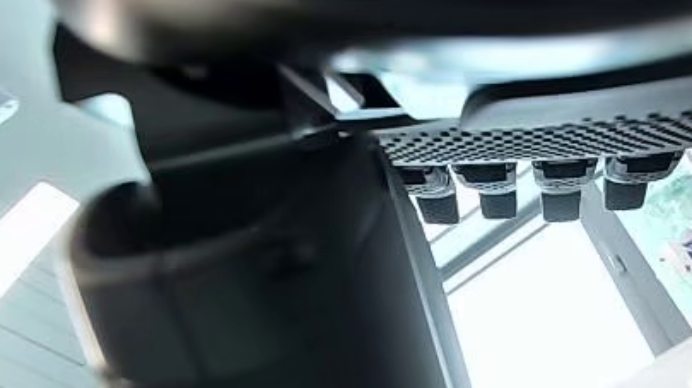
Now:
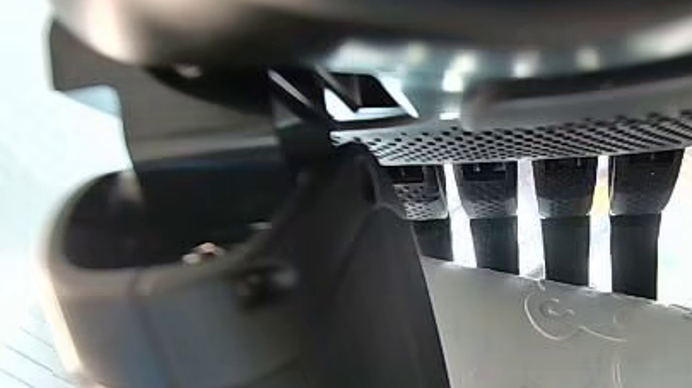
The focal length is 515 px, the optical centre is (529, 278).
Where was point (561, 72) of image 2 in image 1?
on the gripper
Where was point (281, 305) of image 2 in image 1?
on the gripper
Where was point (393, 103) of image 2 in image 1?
on the gripper
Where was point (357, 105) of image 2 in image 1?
on the gripper
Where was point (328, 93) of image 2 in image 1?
on the gripper
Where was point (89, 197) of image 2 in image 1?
on the gripper
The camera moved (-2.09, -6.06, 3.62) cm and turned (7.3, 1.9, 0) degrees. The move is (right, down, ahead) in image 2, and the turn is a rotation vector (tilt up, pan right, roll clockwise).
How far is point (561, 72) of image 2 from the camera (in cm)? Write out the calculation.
Same point in image 1: it moves with the camera, so can't triangulate
Depth ~ 5.0 cm
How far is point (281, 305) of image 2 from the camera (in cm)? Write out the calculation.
Same point in image 1: it moves with the camera, so can't triangulate
Depth ~ 4.3 cm
